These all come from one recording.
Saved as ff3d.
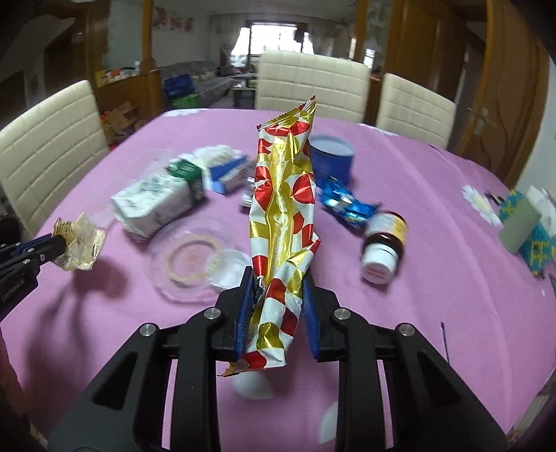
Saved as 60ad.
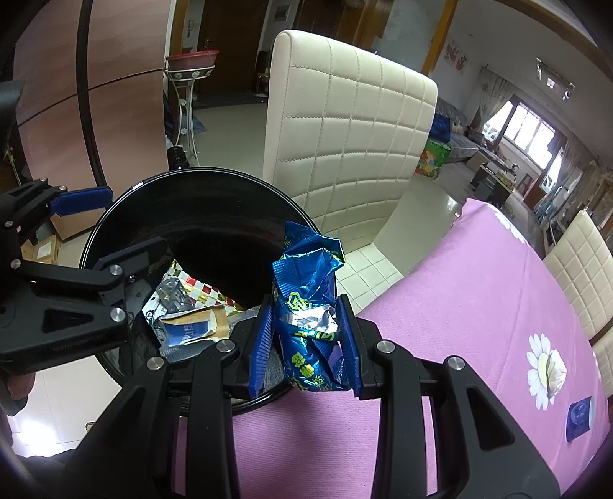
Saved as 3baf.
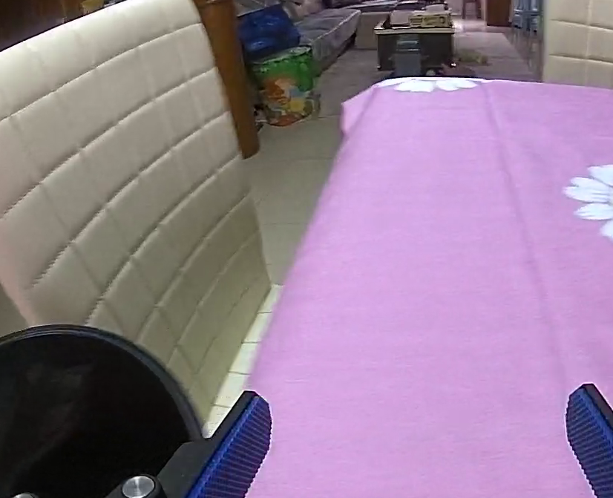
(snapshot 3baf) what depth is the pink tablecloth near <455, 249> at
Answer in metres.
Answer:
0.290
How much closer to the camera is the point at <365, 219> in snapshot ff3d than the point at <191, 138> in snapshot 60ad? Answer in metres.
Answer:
1.149
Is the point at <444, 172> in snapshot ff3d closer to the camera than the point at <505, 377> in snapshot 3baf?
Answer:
no
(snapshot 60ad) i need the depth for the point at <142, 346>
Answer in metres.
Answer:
0.230
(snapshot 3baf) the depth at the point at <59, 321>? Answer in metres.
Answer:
0.356
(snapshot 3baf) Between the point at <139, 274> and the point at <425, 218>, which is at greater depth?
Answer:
point at <139, 274>
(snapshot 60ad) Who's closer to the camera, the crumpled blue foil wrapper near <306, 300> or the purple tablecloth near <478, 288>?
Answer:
crumpled blue foil wrapper
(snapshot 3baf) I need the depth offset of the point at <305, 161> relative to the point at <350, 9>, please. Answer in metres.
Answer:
-2.249
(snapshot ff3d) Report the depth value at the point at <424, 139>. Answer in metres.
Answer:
0.716
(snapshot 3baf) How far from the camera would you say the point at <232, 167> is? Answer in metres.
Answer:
0.628
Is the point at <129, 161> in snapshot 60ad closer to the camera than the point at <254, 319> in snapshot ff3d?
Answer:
no
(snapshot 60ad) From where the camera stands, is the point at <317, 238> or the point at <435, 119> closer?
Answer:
point at <317, 238>
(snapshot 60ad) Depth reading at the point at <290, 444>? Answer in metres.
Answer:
0.112
